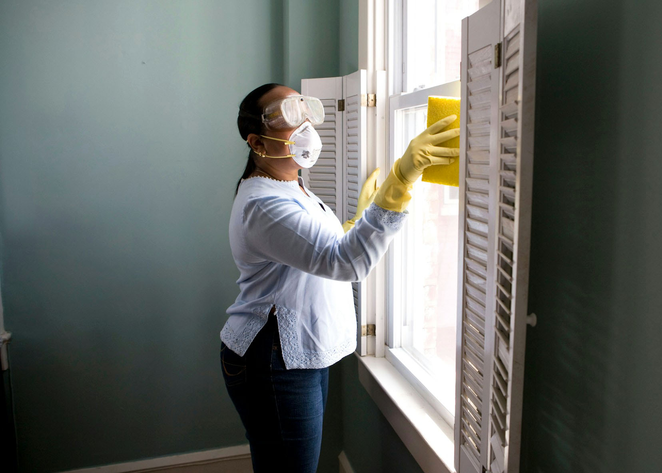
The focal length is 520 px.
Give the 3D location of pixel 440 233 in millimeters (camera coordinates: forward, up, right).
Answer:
(1434, 8, 302)

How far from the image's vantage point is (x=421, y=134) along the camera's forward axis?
1116 millimetres

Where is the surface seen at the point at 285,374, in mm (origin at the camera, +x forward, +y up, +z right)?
(1309, -348, -115)

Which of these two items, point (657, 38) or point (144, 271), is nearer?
point (657, 38)

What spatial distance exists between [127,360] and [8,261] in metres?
0.62

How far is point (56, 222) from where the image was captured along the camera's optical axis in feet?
6.86

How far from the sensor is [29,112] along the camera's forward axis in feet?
6.59

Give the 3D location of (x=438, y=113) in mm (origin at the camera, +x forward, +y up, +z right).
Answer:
(1141, 269, 235)

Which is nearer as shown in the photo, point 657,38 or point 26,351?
point 657,38

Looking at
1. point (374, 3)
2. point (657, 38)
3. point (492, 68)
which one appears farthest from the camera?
point (374, 3)

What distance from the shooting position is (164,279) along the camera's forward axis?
2.22 m

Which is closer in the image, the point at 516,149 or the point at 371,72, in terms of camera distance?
the point at 516,149

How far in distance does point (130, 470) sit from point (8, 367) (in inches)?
26.9

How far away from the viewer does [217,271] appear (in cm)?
226

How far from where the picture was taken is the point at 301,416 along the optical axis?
133cm

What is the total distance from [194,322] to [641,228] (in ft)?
6.33

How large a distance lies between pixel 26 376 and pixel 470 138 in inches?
81.9

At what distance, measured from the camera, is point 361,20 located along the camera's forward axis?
5.65ft

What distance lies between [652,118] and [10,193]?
2156mm

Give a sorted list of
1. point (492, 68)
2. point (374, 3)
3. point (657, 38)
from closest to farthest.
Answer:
point (657, 38), point (492, 68), point (374, 3)

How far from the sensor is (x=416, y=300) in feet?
5.47

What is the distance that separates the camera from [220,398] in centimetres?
235

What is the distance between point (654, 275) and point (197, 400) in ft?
6.79
